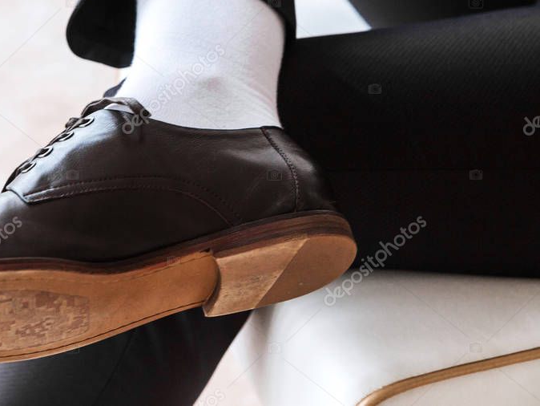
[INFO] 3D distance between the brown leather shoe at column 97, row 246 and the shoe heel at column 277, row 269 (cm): 10.4
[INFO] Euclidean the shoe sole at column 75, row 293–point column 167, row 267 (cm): 5.6
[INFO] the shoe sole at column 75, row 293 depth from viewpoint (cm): 64.0
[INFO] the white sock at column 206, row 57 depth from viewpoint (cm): 73.6
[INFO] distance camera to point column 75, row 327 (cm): 64.5
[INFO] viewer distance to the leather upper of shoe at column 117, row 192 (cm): 66.9
